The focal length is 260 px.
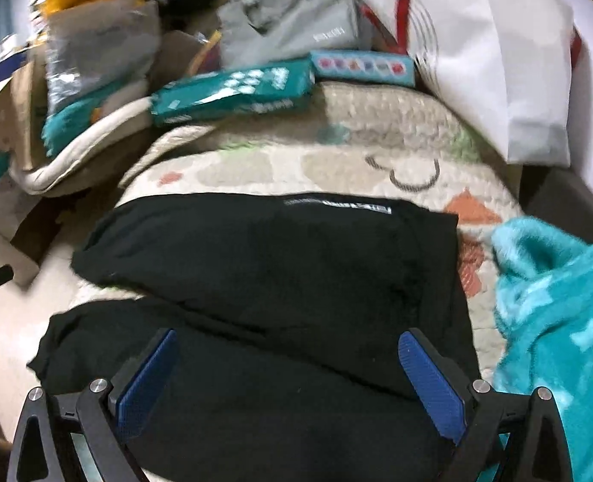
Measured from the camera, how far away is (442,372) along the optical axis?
0.230 ft

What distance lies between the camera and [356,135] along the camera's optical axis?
16.42 inches

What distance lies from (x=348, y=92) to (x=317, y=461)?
0.519 m

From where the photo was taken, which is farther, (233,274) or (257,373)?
(233,274)

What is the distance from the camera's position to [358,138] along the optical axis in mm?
418

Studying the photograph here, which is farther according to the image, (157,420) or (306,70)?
(306,70)

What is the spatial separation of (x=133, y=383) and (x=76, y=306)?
294mm

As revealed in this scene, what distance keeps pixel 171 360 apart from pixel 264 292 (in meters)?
0.147

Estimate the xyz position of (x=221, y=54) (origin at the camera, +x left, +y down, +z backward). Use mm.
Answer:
(200, -513, -569)

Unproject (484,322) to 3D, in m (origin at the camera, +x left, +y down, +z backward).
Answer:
(-0.193, 0.081, -0.209)

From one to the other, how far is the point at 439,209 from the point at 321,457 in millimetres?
305

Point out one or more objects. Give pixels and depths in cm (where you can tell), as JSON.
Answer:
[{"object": "white paper bag", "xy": [499, 64]}, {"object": "cream quilted bed cover", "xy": [337, 157], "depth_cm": 38.6}, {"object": "flat green box", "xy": [233, 92], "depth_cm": 39.3}, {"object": "grey zip bag", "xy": [290, 22]}, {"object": "fuzzy turquoise blanket", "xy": [562, 334]}]

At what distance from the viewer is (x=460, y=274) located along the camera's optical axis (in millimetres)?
244

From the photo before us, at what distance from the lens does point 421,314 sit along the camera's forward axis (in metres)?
0.209

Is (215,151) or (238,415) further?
(215,151)

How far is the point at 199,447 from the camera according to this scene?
0.519 feet

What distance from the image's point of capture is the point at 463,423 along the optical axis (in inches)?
1.96

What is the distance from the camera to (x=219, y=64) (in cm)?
57.9
